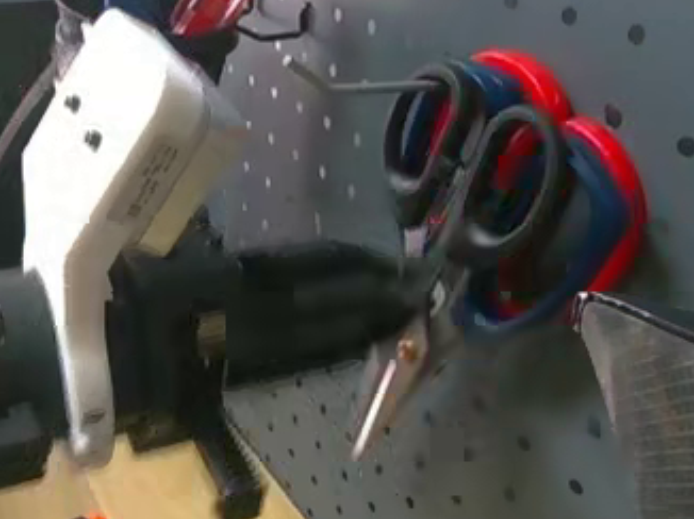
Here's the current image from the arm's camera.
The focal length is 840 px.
what depth is the spot at pixel (394,60) at
32.4 cm

Find the depth of the spot at pixel (139,143).
16.9 cm

From where the camera is, is the spot at pixel (309,349) the more distant one compared to the spot at pixel (15,505)?
no

From where this photo was taken, how far away is the spot at pixel (128,305)?
20.4 cm

Please identify which of the spot at pixel (213,313) and the spot at pixel (307,213) is nearest the camera.
the spot at pixel (213,313)

